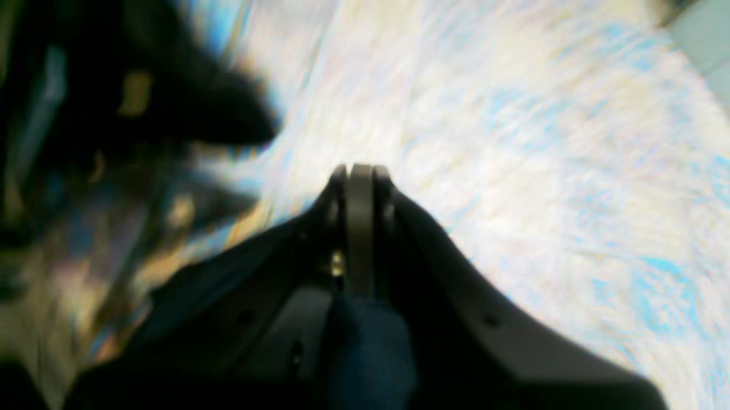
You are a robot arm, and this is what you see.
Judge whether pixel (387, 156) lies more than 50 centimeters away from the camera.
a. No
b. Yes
a
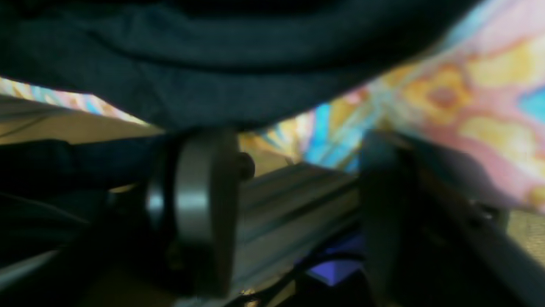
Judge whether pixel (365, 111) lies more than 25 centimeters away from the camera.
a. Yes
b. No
b
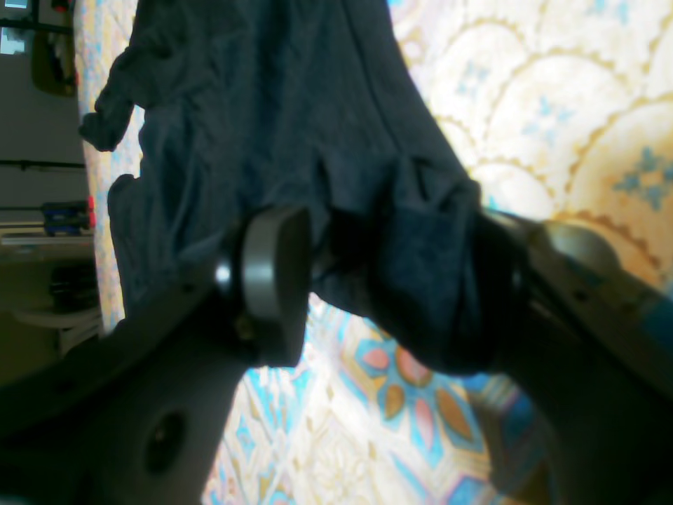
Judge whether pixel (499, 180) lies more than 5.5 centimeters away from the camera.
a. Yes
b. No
a
